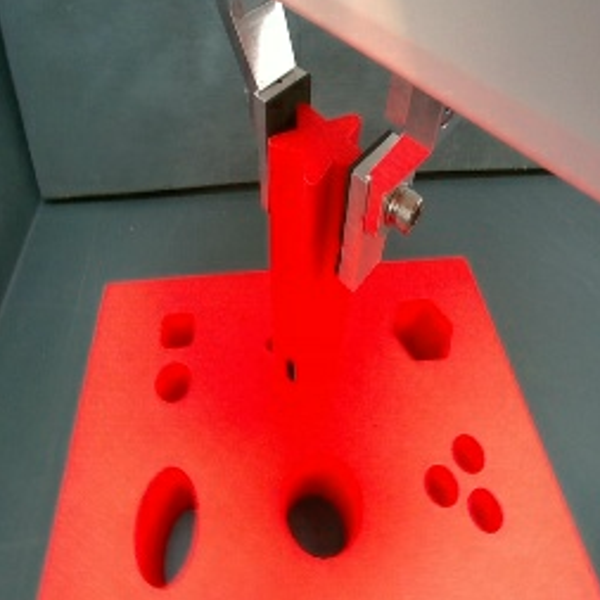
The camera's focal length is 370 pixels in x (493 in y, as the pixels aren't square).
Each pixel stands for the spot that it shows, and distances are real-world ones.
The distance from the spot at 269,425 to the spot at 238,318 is 5 centimeters.
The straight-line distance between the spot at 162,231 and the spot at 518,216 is 32 centimeters.
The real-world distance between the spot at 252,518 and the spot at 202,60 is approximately 28 centimeters.
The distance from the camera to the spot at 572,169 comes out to 6 centimeters.
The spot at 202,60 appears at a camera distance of 32 centimeters.
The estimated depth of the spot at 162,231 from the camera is 31 centimeters.
